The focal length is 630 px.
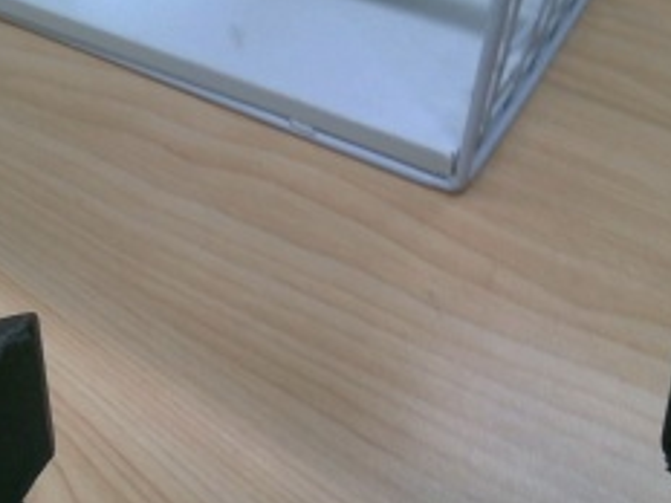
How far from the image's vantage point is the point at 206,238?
7.86 inches

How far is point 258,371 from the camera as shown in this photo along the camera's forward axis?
6.70 inches

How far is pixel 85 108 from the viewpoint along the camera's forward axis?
24.0 cm

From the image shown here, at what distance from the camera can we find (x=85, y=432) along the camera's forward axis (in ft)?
0.515

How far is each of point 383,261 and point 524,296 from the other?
43mm

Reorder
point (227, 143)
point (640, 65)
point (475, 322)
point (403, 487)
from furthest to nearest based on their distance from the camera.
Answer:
point (640, 65) → point (227, 143) → point (475, 322) → point (403, 487)

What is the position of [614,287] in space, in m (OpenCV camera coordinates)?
(0.083, 0.011, 0.193)

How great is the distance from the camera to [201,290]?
18.7 centimetres

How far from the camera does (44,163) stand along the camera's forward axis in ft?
0.723

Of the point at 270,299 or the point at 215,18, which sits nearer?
the point at 270,299

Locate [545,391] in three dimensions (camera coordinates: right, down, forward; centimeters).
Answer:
(5.6, 3.8, 17.0)

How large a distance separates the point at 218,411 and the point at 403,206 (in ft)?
0.300

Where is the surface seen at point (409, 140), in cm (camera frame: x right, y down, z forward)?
(2.4, -3.6, 21.0)

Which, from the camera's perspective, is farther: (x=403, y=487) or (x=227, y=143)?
(x=227, y=143)

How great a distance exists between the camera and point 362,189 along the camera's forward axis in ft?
0.706

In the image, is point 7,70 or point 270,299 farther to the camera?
point 7,70

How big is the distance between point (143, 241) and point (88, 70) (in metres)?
0.099

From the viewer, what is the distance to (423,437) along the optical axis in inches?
6.32

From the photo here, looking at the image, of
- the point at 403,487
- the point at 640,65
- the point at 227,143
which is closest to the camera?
the point at 403,487

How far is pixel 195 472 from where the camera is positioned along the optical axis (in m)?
0.152

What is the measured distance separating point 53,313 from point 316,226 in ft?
0.278

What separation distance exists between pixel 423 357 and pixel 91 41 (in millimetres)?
189

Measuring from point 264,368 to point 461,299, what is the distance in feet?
0.202
